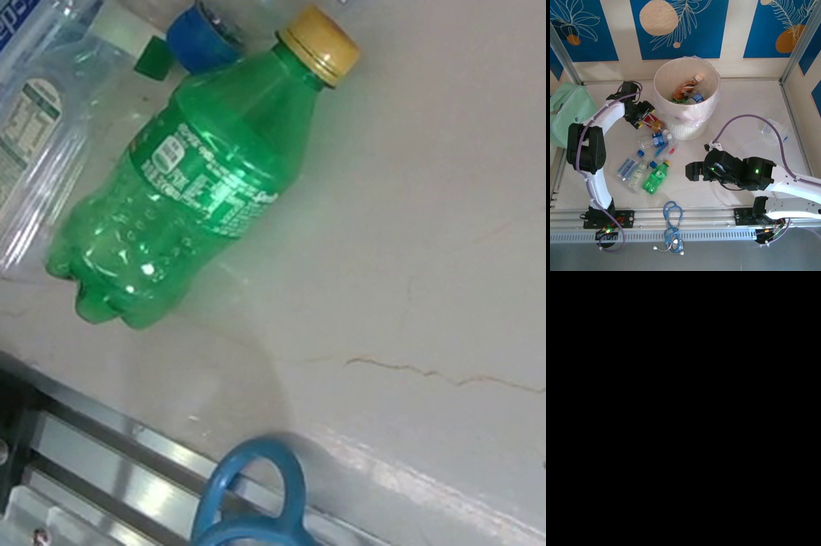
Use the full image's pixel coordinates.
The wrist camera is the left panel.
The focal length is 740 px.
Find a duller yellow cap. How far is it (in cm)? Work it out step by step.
Pixel: (319, 45)
Opposite edges: (294, 19), (347, 72)
Apparent span = √((347 - 294)² + (72 - 19)²) = 75 px
Actual span ≈ 2.9 cm
Depth = focal length × actual span / apparent span = 740 × 2.9 / 75 = 28.6 cm
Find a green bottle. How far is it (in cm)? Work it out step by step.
Pixel: (188, 188)
Opposite edges: (75, 304), (337, 25)
Apparent span = √((337 - 75)² + (304 - 25)²) = 383 px
Actual span ≈ 15.7 cm
Depth = focal length × actual span / apparent span = 740 × 15.7 / 383 = 30.3 cm
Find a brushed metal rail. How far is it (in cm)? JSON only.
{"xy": [124, 458], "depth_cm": 35.6}
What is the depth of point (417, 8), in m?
0.310
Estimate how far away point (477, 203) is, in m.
0.288
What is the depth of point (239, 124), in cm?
28.1
